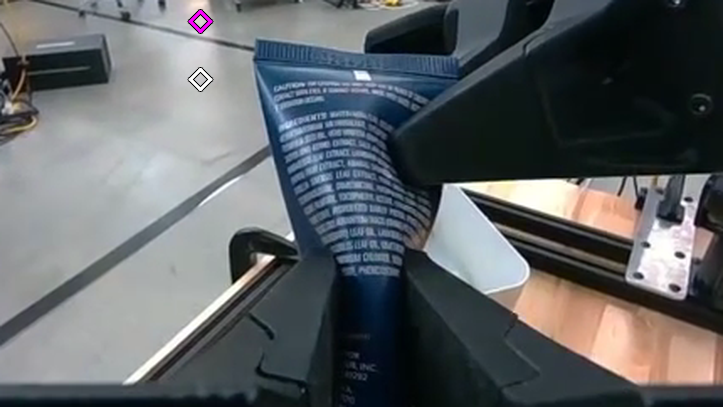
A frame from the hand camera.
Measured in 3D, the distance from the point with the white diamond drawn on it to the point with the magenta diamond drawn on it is 107.6 cm.
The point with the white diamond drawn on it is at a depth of 304.7 cm.
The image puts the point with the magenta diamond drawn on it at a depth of 387.6 cm.
